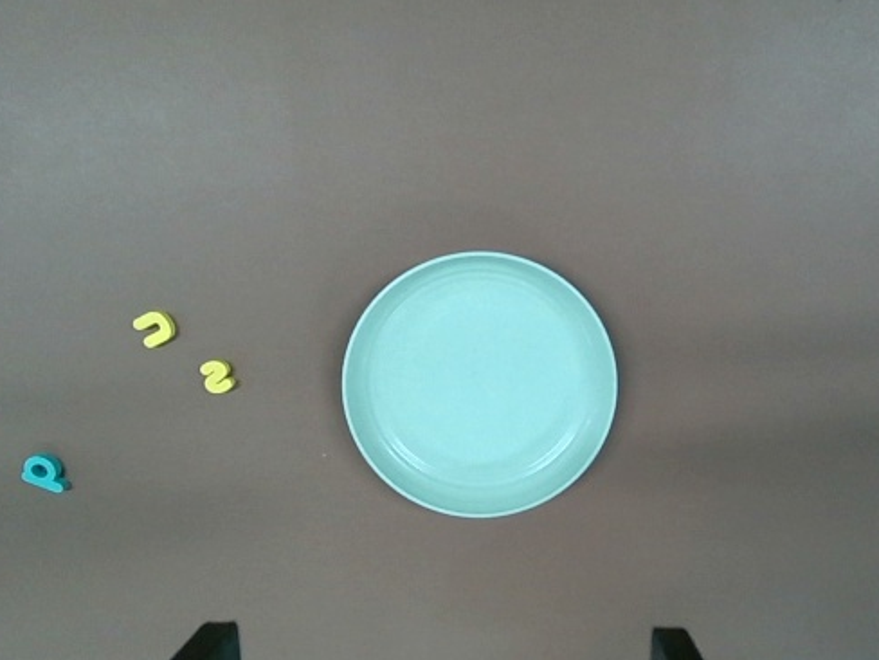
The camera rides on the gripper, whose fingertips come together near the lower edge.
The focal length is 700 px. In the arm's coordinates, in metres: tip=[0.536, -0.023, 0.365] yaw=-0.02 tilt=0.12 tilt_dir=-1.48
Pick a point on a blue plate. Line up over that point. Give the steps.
Blue plate: at (480, 372)
Where the gripper would land: (471, 357)
Gap right in the image ≈ 0.006 m
Gap up in the image ≈ -0.012 m
Image right, in the arm's axes = (cos(yaw), sin(yaw)) = (cos(-0.02), sin(-0.02)) = (1.000, -0.020)
Image up, in the arm's axes = (-sin(yaw), cos(yaw)) = (0.020, 1.000)
Move = gap right · image right + gap up · image up = 0.006 · (1.000, -0.020) + (-0.012) · (0.020, 1.000) = (0.006, -0.012) m
Target = tip + move = (0.536, -0.023) + (0.006, -0.012) = (0.542, -0.035) m
Length of the move = √(0.006² + (-0.012)²) = 0.013 m
Already lined up (within 0.02 m)? 0.013 < 0.02, so yes
